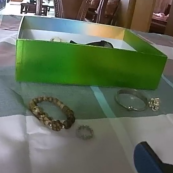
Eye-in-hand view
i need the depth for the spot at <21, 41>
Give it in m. 0.277 meters from the camera.
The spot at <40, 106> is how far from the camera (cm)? About 26.9 centimeters from the camera.
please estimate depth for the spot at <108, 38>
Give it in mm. Somewhere near 523 millimeters.
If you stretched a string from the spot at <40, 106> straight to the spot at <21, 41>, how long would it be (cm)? I'd say 9.9 centimeters.
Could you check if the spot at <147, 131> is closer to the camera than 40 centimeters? yes
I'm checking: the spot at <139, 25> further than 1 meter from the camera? yes
